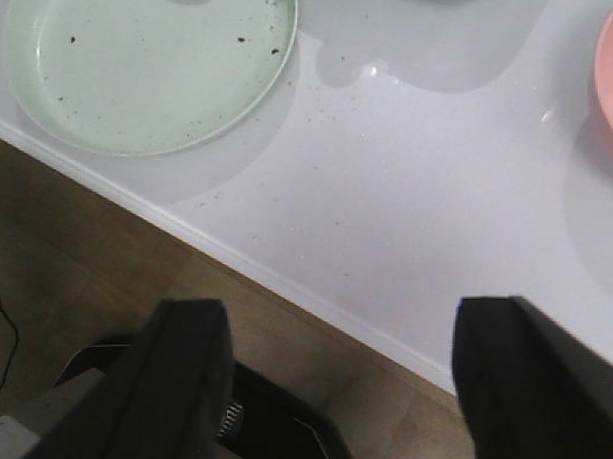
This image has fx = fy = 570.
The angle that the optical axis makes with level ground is 75°.
